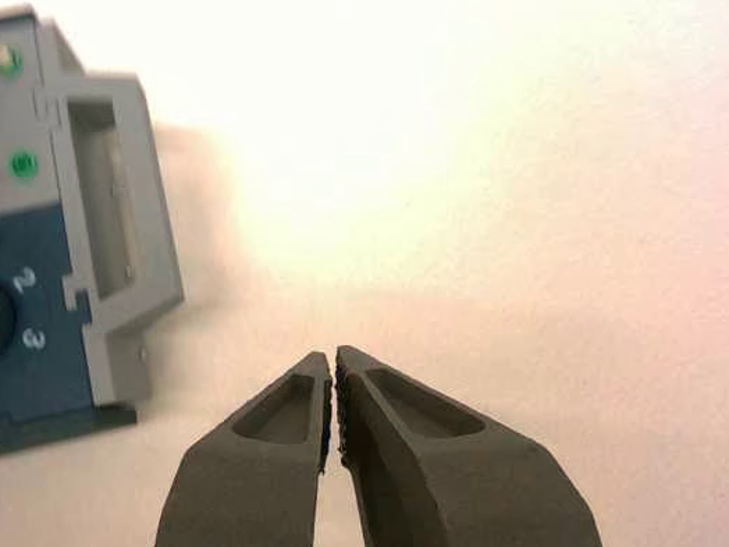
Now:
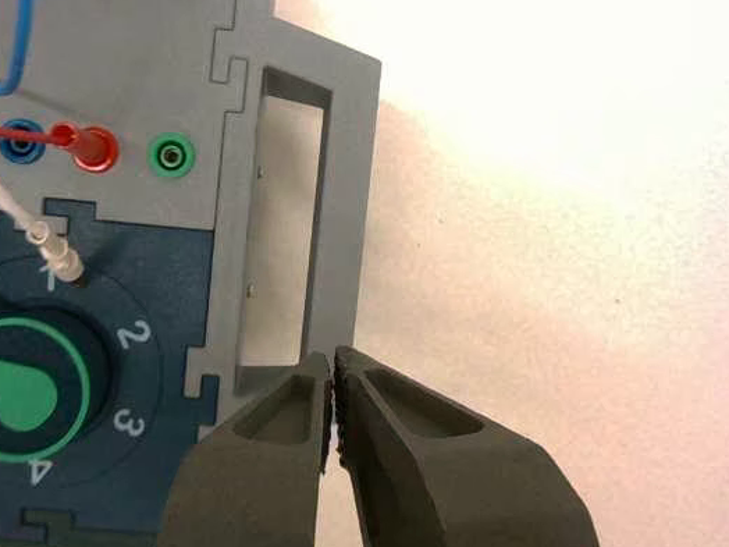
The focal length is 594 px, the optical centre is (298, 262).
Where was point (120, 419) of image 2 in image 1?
[27, 337]
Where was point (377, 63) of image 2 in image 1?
[134, 76]
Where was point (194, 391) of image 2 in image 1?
[72, 305]
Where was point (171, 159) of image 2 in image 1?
[23, 167]
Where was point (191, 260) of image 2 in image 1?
[51, 226]
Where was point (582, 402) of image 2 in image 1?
[408, 283]
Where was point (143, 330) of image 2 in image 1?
[29, 274]
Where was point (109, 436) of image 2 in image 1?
[22, 351]
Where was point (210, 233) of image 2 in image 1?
[59, 205]
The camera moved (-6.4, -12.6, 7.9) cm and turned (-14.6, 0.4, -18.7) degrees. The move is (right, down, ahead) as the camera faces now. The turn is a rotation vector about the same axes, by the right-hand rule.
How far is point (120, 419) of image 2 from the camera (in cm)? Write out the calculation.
Match in image 1: (27, 337)
Lens distortion: small
With the camera's turn undone = (27, 337) rotated by (14.6, -0.4, 18.7) degrees = (32, 93)
Parallax in y = 93 - 419 = -326 px
Pixels from centre = 93 - 262 = -169 px
Depth = (focal length · move down - pixels from centre · move ahead) / parallax = (594 · (-12.6) - (-169) · 7.9) / (-326) = (-7484.4 - (-1335.1)) / (-326) = -6149.3 / (-326) = 18.9 cm
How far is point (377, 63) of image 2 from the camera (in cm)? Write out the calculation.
Match in image 1: (134, 76)
Lens distortion: small
With the camera's turn undone = (134, 76) rotated by (14.6, -0.4, 18.7) degrees = (211, -159)
Parallax in y = -159 - 63 = -222 px
Pixels from centre = -159 - 262 = -421 px
Depth = (focal length · move down - pixels from centre · move ahead) / parallax = (594 · (-12.6) - (-421) · 7.9) / (-222) = (-7484.4 - (-3325.9)) / (-222) = -4158.5 / (-222) = 18.7 cm
